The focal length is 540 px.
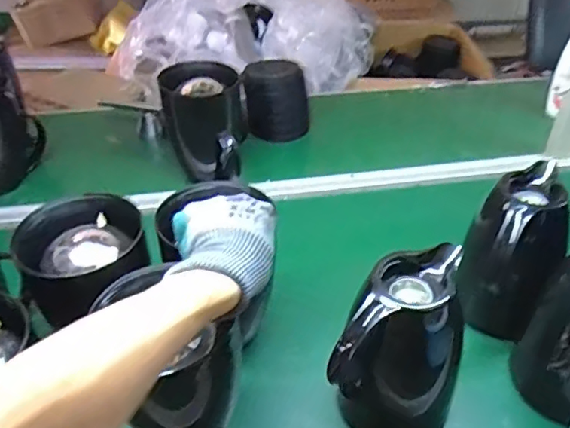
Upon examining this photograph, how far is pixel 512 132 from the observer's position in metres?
1.030

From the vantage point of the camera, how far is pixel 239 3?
172.2cm

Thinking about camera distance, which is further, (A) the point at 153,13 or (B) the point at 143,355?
(A) the point at 153,13

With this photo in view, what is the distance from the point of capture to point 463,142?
104.5 centimetres

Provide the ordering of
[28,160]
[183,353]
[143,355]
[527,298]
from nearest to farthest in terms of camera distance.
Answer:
[143,355] < [183,353] < [527,298] < [28,160]

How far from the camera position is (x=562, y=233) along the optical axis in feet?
2.042

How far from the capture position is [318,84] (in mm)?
1472

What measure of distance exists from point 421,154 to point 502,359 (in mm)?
498

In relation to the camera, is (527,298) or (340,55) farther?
(340,55)

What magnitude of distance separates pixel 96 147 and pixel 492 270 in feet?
2.412

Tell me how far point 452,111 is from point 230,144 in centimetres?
45.2

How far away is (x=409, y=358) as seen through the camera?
20.51 inches

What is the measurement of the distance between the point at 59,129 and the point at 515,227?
0.809 metres

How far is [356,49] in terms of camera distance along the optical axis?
5.119 ft

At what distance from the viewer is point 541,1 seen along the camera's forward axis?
5.539 feet

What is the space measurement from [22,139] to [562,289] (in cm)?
88.2

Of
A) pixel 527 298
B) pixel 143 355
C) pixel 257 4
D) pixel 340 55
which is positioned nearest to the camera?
pixel 143 355

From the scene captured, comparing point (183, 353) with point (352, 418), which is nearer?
point (183, 353)

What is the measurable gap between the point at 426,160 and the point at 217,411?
69.2cm

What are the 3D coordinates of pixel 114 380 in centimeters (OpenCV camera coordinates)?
(-9.5, 9.3, 31.1)

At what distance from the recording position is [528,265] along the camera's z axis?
641 mm

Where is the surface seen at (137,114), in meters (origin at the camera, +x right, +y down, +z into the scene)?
(-0.288, -0.196, 1.085)

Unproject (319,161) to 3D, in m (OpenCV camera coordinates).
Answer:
(0.071, -0.107, 1.103)
